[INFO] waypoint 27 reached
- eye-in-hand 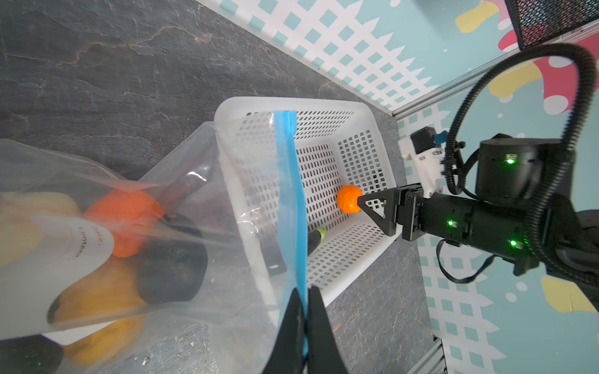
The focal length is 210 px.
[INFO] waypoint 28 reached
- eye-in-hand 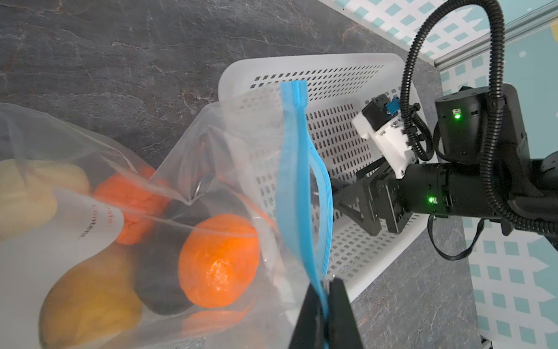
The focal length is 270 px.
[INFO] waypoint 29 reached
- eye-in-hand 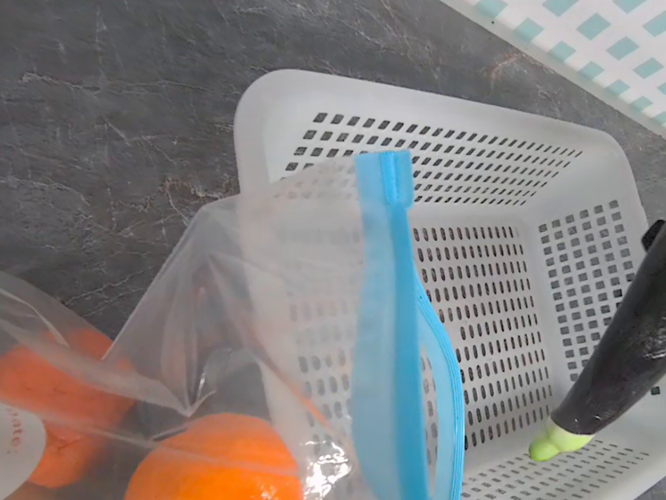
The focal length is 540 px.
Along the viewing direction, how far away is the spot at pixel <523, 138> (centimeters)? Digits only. 39.0
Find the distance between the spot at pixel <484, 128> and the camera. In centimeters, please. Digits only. 35.9
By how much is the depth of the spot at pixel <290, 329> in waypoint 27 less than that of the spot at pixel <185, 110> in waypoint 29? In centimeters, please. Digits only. 30.1
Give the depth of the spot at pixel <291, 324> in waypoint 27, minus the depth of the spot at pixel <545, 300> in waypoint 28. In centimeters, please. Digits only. -46.6
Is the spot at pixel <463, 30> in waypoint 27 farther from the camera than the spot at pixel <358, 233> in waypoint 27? yep
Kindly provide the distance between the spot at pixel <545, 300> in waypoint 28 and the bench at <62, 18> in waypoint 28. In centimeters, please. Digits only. 95.0
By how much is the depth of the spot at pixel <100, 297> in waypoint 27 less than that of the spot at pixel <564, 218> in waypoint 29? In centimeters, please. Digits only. 29.5
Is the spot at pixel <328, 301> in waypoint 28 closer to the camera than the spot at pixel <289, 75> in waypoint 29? yep
